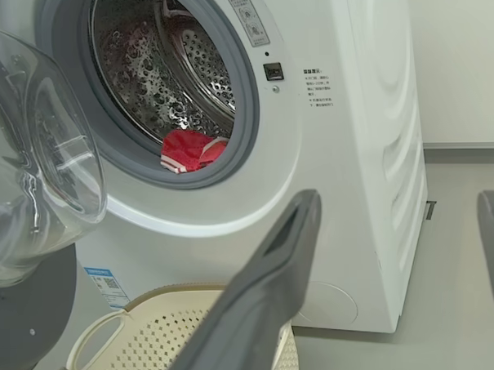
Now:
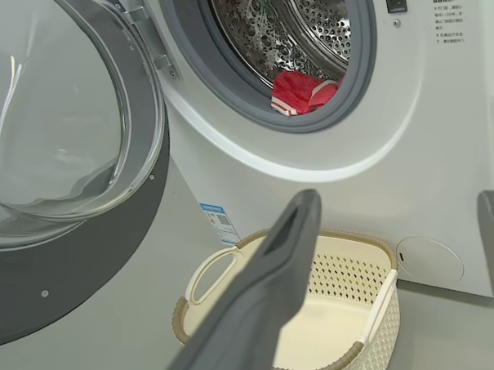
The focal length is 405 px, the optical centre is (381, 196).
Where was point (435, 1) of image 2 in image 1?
[305, 72]
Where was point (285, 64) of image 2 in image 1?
[180, 121]
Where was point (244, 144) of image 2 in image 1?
[133, 202]
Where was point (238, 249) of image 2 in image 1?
[126, 312]
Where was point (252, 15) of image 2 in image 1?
[144, 74]
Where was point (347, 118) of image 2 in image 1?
[236, 173]
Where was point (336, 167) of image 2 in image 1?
[228, 221]
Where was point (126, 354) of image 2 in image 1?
out of view
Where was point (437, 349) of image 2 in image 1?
out of view
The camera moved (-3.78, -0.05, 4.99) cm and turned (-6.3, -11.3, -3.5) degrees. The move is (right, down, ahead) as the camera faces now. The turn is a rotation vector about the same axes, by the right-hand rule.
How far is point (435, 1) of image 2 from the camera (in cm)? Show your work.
Same point in image 1: (305, 72)
Lens distortion: small
With the camera's turn undone = (305, 72) rotated by (6.3, 11.3, 3.5) degrees = (394, 22)
Disparity in x = 394 - 435 = -41 px
Pixels from centre = 394 - 381 = 13 px
Depth = (focal length * move right - pixels from centre * move ahead) / disparity = (405 * (-3.78) - 13 * 4.99) / (-41) = (-1530.9 - 64.87) / (-41) = -1595.77 / (-41) = 38.9 cm
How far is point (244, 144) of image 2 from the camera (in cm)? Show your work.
Same point in image 1: (133, 202)
Lens distortion: small
With the camera's turn undone = (133, 202) rotated by (6.3, 11.3, 3.5) degrees = (232, 147)
Disparity in x = 232 - 244 = -12 px
Pixels from centre = 232 - 381 = -149 px
Depth = (focal length * move right - pixels from centre * move ahead) / disparity = (405 * (-3.78) - (-149) * 4.99) / (-12) = (-1530.9 - (-743.51)) / (-12) = -787.39 / (-12) = 65.6 cm
